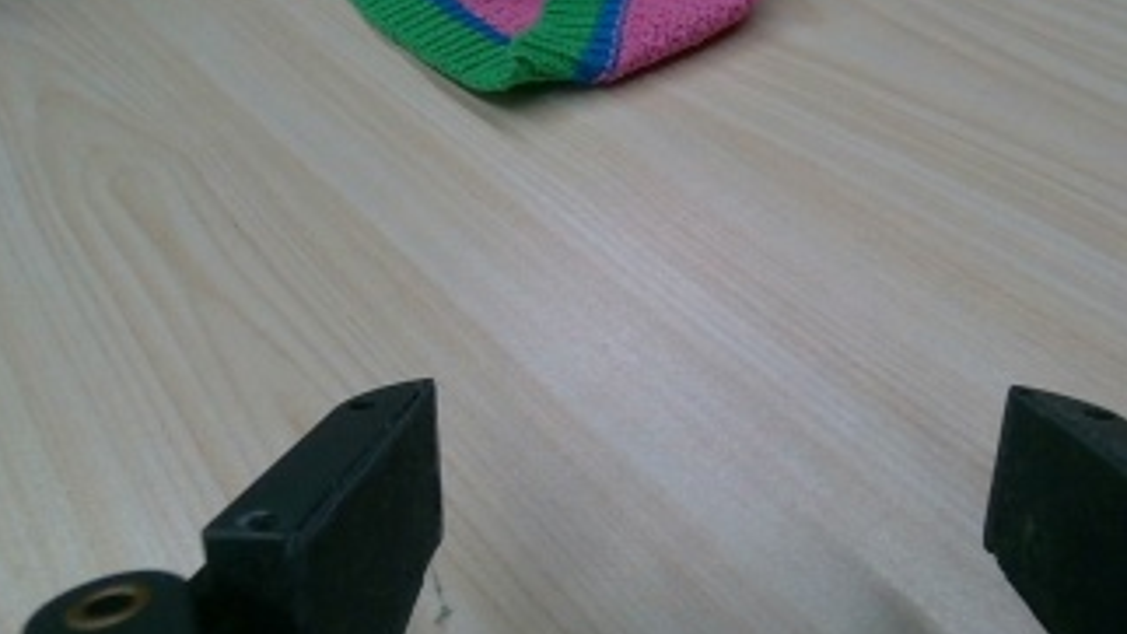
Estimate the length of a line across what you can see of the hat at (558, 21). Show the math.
Physical span ≈ 11.0 cm
Edges: (365, 21), (743, 21)
Span in pixels = 743 - 365 = 378 px
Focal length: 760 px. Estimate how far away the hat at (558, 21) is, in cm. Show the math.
Distance from the camera = focal length * physical span / span in pixels = 760 * 11.0 / 378 = 22.1 cm
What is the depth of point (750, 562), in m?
0.123
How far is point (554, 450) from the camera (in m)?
0.138
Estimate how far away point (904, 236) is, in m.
0.161
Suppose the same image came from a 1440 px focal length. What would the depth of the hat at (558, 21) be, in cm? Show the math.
Distance from the camera = focal length * physical span / span in pixels = 1440 * 11.0 / 378 = 41.9 cm
